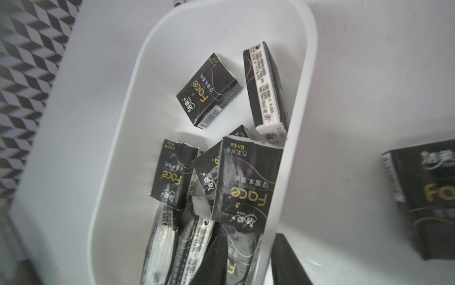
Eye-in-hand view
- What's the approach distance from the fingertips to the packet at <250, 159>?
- About 0.03 meters
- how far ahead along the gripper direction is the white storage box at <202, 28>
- About 0.12 meters
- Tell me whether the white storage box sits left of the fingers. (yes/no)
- Yes
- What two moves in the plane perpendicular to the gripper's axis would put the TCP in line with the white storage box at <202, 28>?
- Left by 0.04 meters and up by 0.11 meters
